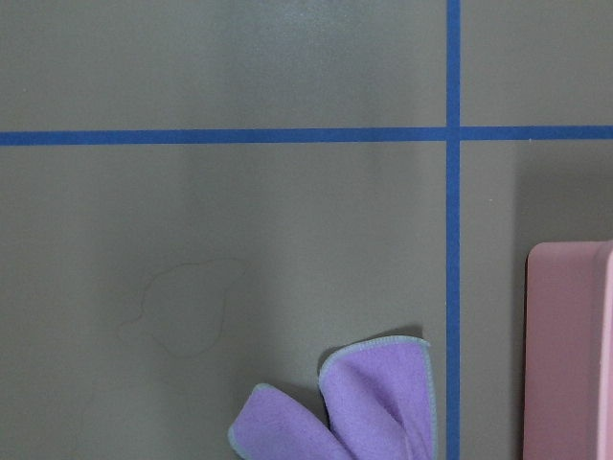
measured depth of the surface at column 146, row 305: 327 mm.
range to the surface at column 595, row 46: 321 mm.
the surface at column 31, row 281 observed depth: 326 mm.
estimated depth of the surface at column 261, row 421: 310 mm.
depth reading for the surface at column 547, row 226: 325 mm.
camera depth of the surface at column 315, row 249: 326 mm.
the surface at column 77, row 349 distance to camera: 328 mm.
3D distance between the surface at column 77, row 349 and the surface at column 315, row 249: 191 mm.
